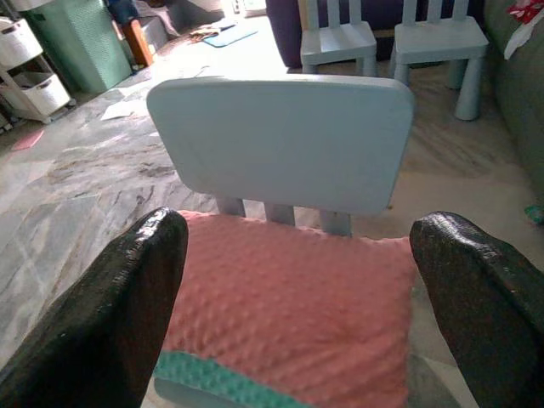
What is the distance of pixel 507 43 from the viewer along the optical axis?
1.013 m

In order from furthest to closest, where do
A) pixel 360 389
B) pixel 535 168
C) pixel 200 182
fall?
pixel 535 168, pixel 200 182, pixel 360 389

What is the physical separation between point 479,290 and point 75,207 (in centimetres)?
154.1

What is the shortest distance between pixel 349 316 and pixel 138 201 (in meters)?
1.124

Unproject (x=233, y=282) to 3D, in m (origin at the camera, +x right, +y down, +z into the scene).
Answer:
(-0.045, 0.099, 0.418)

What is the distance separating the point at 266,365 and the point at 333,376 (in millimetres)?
69

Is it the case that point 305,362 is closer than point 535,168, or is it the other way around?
point 305,362

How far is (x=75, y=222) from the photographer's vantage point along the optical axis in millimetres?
1310

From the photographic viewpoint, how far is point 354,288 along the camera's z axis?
394 mm

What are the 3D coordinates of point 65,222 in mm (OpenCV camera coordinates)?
(-787, 83, 1321)

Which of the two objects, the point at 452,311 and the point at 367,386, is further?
the point at 367,386

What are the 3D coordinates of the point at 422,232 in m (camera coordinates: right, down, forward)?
(0.043, 0.009, 0.098)

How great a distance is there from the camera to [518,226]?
3.057 feet

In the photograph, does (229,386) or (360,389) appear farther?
(229,386)

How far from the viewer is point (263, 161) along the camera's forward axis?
1.549 ft

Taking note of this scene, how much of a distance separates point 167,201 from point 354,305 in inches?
40.72

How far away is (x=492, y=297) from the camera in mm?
68

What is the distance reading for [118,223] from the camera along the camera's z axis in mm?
1252

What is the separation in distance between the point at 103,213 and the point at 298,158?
1101 mm

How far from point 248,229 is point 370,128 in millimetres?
217

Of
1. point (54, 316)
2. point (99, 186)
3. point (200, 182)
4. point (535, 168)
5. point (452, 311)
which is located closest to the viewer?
point (54, 316)

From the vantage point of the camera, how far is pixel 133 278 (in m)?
0.067

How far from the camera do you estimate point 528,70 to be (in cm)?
90.7
